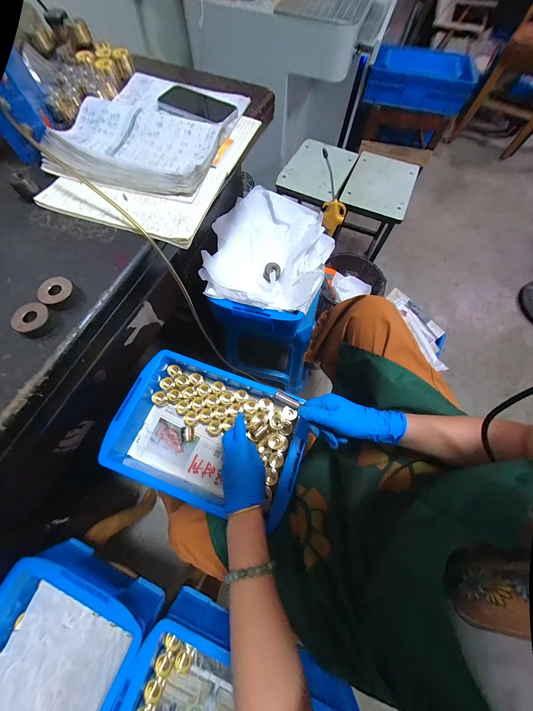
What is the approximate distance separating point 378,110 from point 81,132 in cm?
142.4

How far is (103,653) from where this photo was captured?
0.39 m

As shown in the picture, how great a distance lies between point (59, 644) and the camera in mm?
387

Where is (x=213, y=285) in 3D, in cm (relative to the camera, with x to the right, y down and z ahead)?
(-12.6, -16.7, 54.9)

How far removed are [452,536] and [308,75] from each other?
4.137 ft

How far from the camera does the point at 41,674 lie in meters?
0.37

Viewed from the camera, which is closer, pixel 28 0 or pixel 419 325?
pixel 28 0

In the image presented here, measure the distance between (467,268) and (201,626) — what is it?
185.9 cm

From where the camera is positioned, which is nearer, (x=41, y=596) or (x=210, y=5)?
(x=41, y=596)

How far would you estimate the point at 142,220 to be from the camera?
35.1 cm

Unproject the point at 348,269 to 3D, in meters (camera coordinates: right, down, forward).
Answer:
(0.354, -0.371, 0.996)

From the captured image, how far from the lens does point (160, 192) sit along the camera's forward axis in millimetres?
367

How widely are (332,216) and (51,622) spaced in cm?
101.9

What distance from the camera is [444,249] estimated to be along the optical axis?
1318 millimetres

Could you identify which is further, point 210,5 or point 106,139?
point 210,5

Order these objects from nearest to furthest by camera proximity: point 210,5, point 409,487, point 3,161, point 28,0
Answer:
point 409,487, point 3,161, point 28,0, point 210,5

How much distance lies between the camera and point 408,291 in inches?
47.49

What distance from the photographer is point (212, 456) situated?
1.596ft

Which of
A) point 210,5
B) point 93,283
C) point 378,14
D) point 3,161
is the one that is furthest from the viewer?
point 378,14

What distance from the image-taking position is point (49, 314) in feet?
0.94

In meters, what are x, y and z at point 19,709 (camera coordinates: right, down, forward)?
(-0.379, 0.543, 0.353)

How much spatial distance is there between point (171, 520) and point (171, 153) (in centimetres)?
66.8

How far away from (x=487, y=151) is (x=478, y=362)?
1.84m
